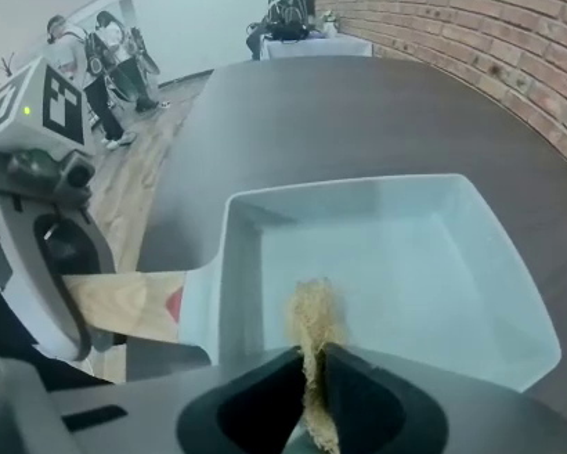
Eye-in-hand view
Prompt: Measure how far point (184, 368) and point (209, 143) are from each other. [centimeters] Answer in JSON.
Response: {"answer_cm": 27.3}

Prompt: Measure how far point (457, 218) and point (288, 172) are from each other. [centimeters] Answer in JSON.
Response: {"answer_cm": 17.0}

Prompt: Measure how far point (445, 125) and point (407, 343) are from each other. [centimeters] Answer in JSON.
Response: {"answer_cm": 35.8}

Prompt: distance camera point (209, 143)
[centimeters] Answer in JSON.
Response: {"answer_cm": 28.7}

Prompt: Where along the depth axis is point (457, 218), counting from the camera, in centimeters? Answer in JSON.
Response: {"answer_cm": 14.0}

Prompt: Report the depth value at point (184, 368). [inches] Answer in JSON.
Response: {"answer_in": 4.8}

